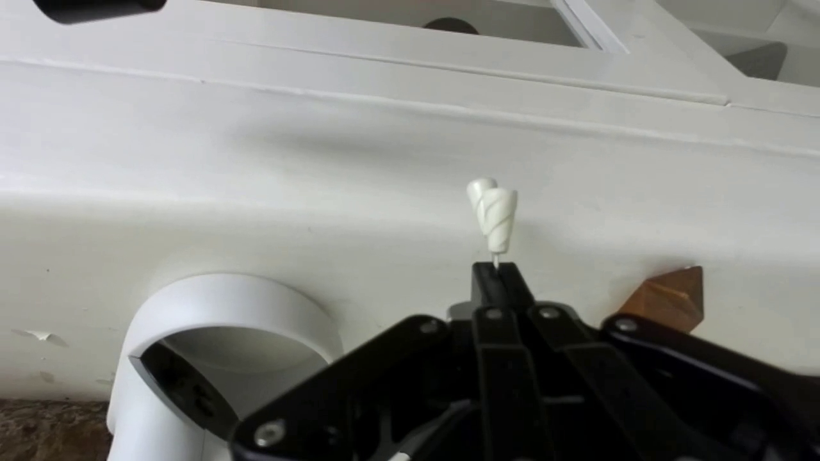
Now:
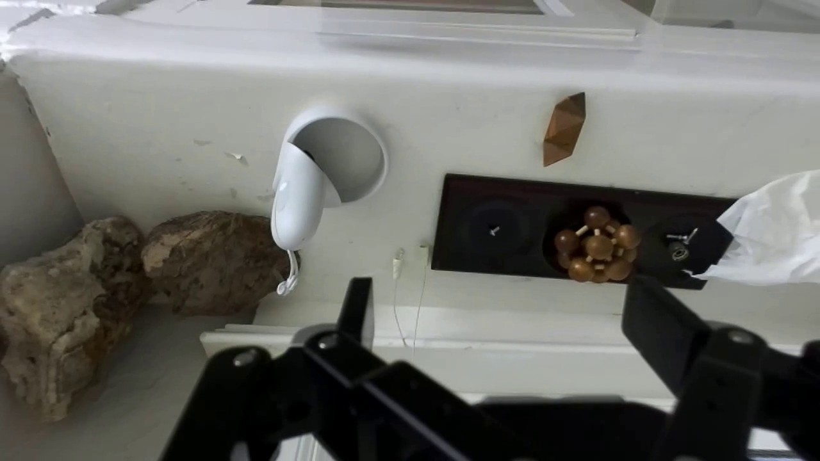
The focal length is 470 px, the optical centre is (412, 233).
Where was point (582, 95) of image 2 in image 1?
[697, 270]
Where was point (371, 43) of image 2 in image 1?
[309, 146]
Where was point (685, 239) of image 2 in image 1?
hidden
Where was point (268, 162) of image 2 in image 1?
[107, 341]
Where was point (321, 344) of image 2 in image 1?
on the gripper
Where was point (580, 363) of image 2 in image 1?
out of view
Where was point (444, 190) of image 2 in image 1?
hidden
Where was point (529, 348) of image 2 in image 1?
out of view
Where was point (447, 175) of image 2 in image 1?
hidden
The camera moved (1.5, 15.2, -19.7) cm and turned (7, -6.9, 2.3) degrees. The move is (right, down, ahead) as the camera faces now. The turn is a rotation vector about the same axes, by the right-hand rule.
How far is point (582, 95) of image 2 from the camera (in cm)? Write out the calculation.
Same point in image 1: (697, 270)
Lens distortion: small
With the camera's turn undone = (697, 270) rotated by (-7, 6.9, -2.3) degrees = (789, 321)
Shift in y = 321 - 95 = 226 px
Pixels from centre = 321 - 233 = 88 px
Depth = (focal length * move down - pixels from centre * move ahead) / shift = (470 * 15.2 - 88 * (-19.7)) / 226 = (7144 - (-1733.6)) / 226 = 8877.6 / 226 = 39.3 cm
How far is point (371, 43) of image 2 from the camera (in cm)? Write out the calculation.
Same point in image 1: (309, 146)
Lens distortion: small
With the camera's turn undone = (309, 146) rotated by (-7, 6.9, -2.3) degrees = (366, 208)
Shift in y = 208 - 43 = 165 px
Pixels from centre = 208 - 233 = -25 px
Depth = (focal length * move down - pixels from centre * move ahead) / shift = (470 * 15.2 - (-25) * (-19.7)) / 165 = (7144 - 492.5) / 165 = 6651.5 / 165 = 40.3 cm
